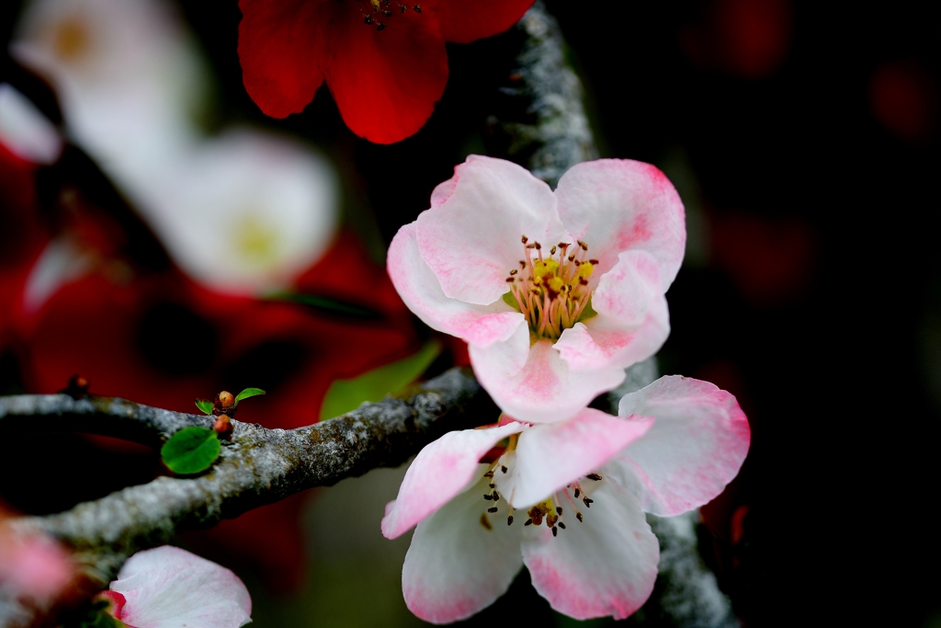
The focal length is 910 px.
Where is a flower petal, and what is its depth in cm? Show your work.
Location: (538, 380)
Opposite edges: (470, 362), (614, 387)
Apparent size = √((614 − 470)² + (387 − 362)²) = 146 px
Real size ≈ 1.4 cm
Distance from the camera = focal length × real size ÷ apparent size = 910 × 1.4 ÷ 146 = 8.7 cm
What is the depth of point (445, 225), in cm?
9.7
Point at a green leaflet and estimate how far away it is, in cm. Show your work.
Location: (377, 382)
Opposite edges: (320, 410), (440, 351)
Apparent size = √((440 − 320)² + (410 − 351)²) = 134 px
Real size ≈ 2.0 cm
Distance from the camera = focal length × real size ÷ apparent size = 910 × 2.0 ÷ 134 = 13.6 cm
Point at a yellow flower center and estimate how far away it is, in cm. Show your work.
Location: (551, 287)
Opposite edges: (538, 339), (562, 242)
Apparent size = √((562 − 538)² + (339 − 242)²) = 100 px
Real size ≈ 1.1 cm
Distance from the camera = focal length × real size ÷ apparent size = 910 × 1.1 ÷ 100 = 10.0 cm
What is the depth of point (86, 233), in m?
0.163
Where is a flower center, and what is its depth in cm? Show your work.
Location: (539, 508)
Opposite edges: (484, 500), (593, 503)
Apparent size = √((593 − 484)² + (503 − 500)²) = 109 px
Real size ≈ 1.2 cm
Distance from the camera = focal length × real size ÷ apparent size = 910 × 1.2 ÷ 109 = 10.0 cm
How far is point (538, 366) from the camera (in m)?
0.095
